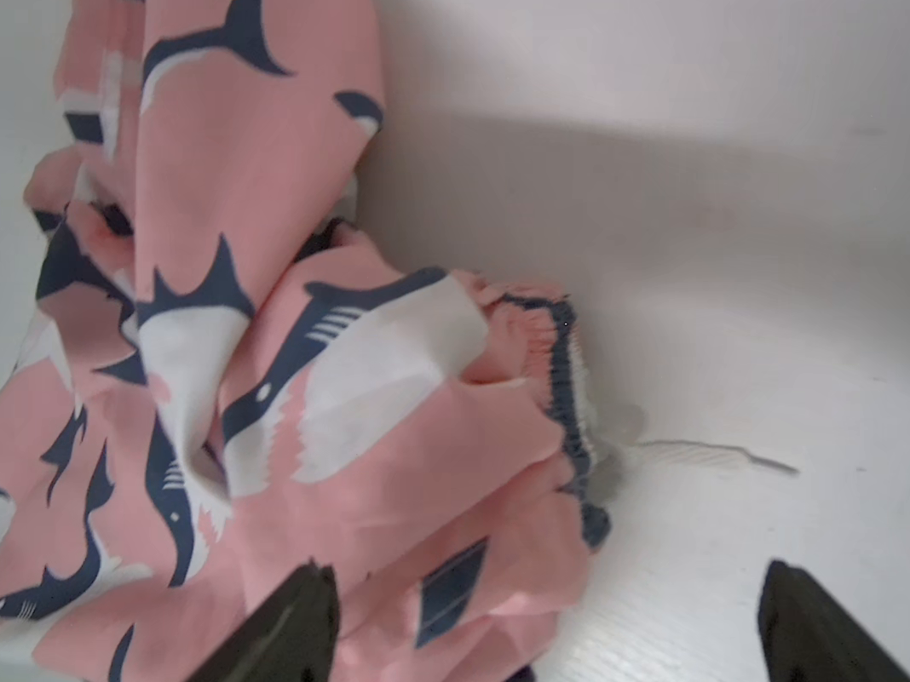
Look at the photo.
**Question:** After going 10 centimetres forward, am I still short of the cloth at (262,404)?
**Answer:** No

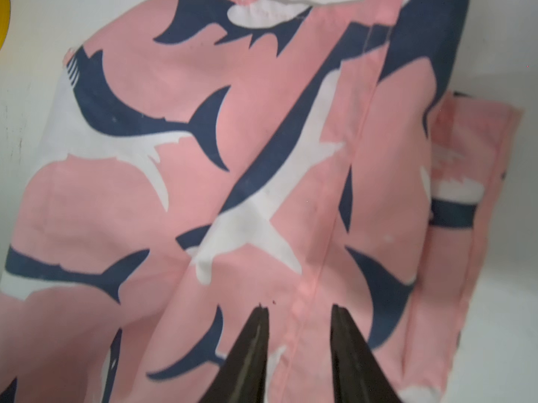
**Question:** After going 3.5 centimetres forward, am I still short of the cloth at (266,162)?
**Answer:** Yes

